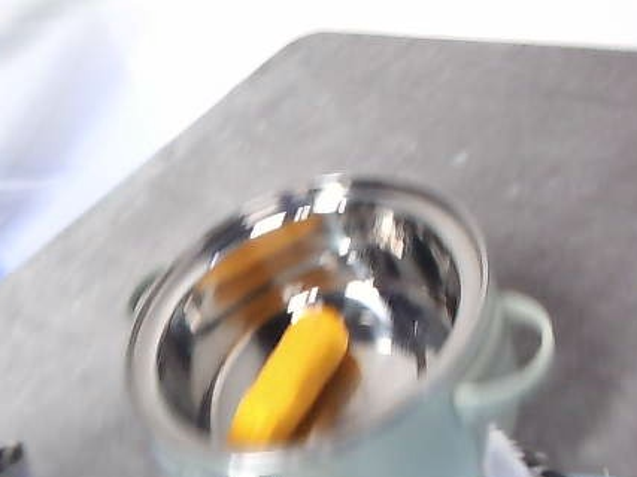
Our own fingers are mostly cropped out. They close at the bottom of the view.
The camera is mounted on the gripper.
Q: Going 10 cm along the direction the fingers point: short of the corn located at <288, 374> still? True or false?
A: true
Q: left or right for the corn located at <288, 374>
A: right
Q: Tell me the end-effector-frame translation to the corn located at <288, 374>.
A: 1.8 cm to the right; 11.9 cm down; 29.4 cm forward
